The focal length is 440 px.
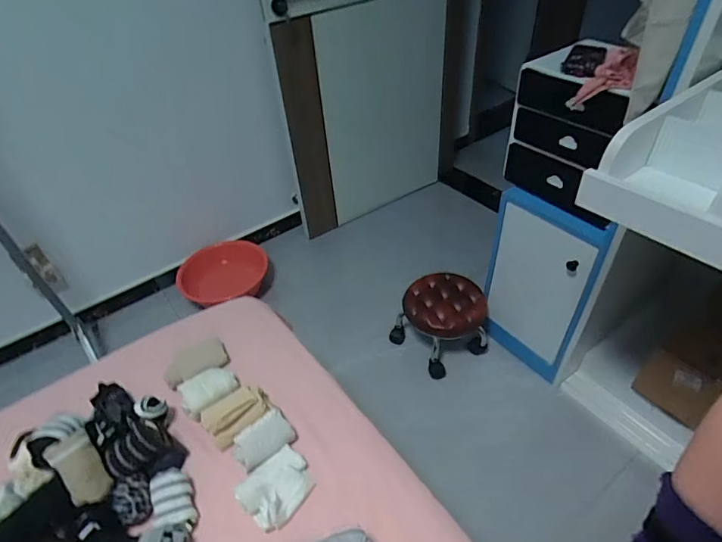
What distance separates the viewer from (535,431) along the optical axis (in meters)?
1.344

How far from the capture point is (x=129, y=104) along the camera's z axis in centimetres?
171.8

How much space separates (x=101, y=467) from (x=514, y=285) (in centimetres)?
118.2

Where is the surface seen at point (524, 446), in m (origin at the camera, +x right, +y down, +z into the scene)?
(0.494, 0.533, 1.325)

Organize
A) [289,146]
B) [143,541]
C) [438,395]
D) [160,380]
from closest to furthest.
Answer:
1. [143,541]
2. [160,380]
3. [438,395]
4. [289,146]

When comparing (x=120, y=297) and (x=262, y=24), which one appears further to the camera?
(x=120, y=297)

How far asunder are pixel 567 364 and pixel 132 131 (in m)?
1.885

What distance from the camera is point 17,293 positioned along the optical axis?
1.601 metres

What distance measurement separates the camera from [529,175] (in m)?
1.172

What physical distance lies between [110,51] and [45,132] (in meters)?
0.485

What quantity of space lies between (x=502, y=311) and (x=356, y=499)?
956mm

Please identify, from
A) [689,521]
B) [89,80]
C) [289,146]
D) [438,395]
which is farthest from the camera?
[289,146]

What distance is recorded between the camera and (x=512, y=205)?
1.218 meters

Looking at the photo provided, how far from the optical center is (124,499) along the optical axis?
652mm

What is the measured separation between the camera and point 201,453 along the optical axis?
75.2 cm

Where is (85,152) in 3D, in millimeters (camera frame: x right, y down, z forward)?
(-1162, -499, 1844)

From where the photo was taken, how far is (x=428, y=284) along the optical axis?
154.8 centimetres

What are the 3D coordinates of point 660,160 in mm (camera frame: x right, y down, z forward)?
(480, -177, 702)

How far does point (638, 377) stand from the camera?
128.9 cm

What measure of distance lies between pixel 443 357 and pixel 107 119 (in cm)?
160.8

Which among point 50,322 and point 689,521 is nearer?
point 689,521

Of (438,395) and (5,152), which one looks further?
(5,152)

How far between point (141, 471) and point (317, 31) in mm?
1748
